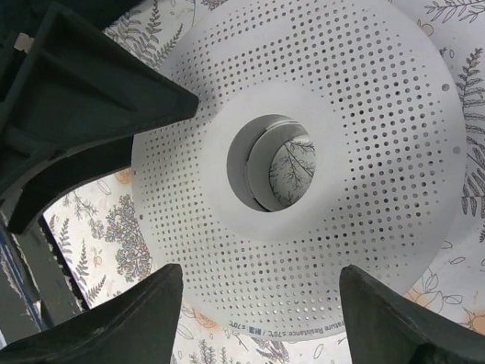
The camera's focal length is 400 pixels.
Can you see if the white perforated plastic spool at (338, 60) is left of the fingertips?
no
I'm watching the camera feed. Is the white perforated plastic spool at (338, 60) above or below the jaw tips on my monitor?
above
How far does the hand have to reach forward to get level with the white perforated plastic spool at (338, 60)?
around 0.115 m
